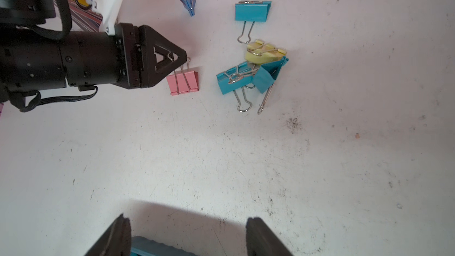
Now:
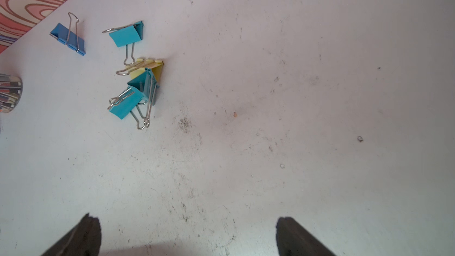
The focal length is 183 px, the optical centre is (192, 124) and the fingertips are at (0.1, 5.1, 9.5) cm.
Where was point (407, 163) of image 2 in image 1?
out of view
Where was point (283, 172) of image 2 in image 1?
[399, 212]
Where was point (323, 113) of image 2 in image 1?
out of view
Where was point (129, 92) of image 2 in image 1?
[254, 73]
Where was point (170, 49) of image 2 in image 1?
[297, 42]
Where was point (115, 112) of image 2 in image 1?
[222, 86]
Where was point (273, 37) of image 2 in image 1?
[432, 72]
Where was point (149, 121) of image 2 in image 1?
[252, 107]
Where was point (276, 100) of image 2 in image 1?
[413, 138]
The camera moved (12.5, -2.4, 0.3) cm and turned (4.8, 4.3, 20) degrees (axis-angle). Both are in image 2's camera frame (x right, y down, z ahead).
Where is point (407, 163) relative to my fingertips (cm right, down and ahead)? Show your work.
Same point in image 1: out of view, so can't triangulate
Estimated depth ~ 17.4 cm
Right of the camera ~ 20.6 cm
Down from the camera ~ 3.5 cm
Offset = (right, down, depth) - fingertips = (20.6, 3.5, 17.4) - (0.1, 5.1, 9.5) = (20.5, -1.6, 7.9) cm
Would the fingertips close on that exact spot? no
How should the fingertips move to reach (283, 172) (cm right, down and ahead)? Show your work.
Same point in image 1: (399, 212)
Lens distortion: small
Corrected for the turn = (399, 212) rotated by (-4.8, -4.3, -20) degrees = (393, 152)
Shift in x = 393 - 283 = 110 px
Pixels from centre = 393 - 192 = 201 px
Depth = (focal length * move right - pixels from centre * move ahead) / shift = (183 * 12.5 - 201 * 0.3) / 110 = (2287.5 - 60.3) / 110 = 2227.2 / 110 = 20.2 cm
Right of the camera ~ 10.1 cm
Down from the camera ~ 5.0 cm
Offset = (right, down, depth) - fingertips = (10.1, 5.0, 20.2) - (0.1, 5.1, 9.5) = (10.0, -0.1, 10.7) cm
Would the fingertips close on that exact spot? no
